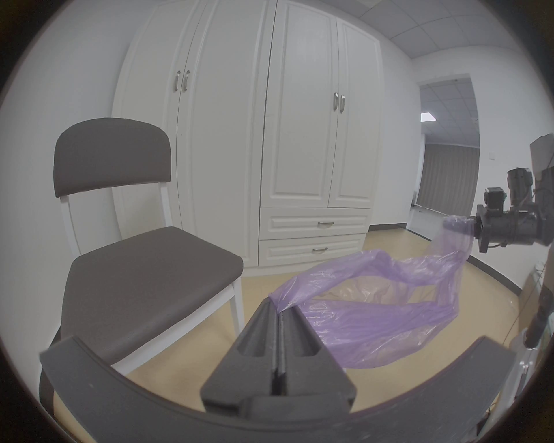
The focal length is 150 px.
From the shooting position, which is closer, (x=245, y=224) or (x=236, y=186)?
(x=236, y=186)

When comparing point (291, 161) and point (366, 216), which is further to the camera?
point (366, 216)

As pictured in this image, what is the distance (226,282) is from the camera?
267 mm

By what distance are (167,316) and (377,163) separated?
1.198 m

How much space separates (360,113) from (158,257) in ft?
3.738

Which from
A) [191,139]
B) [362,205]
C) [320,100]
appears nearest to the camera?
[191,139]

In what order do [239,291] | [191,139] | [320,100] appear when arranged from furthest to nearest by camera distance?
[320,100] → [191,139] → [239,291]

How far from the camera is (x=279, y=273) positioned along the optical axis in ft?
3.079

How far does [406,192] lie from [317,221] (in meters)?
1.939

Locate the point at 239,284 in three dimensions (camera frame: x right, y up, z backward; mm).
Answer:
(-90, -152, -342)

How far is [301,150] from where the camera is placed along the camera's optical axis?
0.705 m

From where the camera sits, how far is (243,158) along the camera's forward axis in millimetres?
652

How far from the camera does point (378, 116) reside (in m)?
0.727

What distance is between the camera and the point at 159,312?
0.160m

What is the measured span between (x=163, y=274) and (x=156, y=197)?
22.09 inches

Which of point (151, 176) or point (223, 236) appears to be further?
point (223, 236)

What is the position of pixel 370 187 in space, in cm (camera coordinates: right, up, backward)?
(63.2, 23.8, -89.0)

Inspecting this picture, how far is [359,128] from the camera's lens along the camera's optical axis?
73.1 centimetres

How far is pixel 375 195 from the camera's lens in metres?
0.923

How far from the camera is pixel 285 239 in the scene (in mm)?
855

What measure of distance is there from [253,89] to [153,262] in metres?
0.773

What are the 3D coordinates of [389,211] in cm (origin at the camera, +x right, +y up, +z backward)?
(157.8, 15.1, -177.9)

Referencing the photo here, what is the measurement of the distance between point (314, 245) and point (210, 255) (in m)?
0.722
